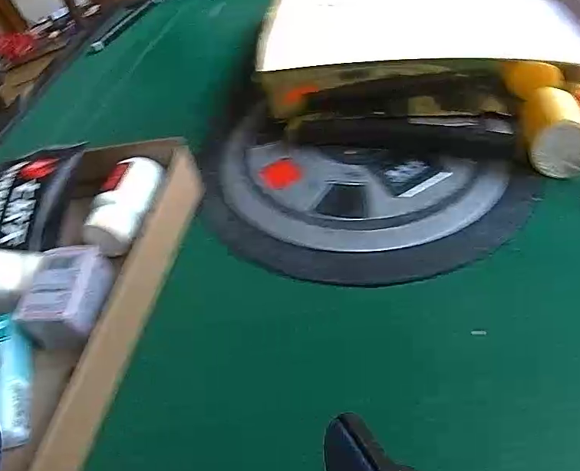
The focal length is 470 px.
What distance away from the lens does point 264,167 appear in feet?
1.004

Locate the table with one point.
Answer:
(323, 411)

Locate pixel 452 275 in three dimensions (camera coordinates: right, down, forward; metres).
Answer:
(0.081, 0.017, 0.222)

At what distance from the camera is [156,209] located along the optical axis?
247mm

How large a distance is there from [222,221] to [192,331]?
0.076m

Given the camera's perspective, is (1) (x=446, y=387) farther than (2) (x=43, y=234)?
No

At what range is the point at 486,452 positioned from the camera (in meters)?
0.163

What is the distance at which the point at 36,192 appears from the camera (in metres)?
0.265

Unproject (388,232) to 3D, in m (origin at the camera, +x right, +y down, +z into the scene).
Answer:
(0.052, -0.002, 0.246)

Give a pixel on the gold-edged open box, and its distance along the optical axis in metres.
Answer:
(476,16), 0.387 metres

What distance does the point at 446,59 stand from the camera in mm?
273

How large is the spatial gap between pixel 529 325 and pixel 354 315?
8.6cm

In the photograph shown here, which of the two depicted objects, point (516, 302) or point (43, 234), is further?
point (43, 234)

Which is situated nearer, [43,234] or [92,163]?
[43,234]

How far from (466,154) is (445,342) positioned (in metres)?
0.124

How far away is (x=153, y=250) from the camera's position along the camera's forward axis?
245 mm

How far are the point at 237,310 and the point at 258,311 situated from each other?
1.2 centimetres

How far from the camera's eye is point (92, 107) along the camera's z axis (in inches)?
17.63

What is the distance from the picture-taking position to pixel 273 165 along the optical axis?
305mm
